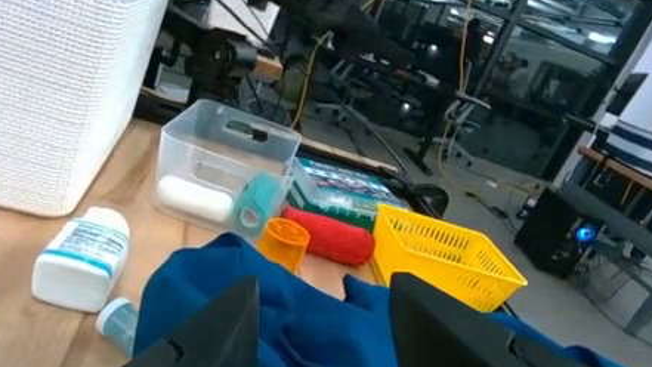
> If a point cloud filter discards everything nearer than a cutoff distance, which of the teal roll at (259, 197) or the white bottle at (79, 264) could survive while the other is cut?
The teal roll.
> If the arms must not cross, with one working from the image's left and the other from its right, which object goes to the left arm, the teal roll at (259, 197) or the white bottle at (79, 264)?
The white bottle.
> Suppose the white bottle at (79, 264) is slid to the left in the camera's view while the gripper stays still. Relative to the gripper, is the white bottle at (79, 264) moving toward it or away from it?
Away from it.
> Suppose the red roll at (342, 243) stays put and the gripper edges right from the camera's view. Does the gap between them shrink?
Yes.
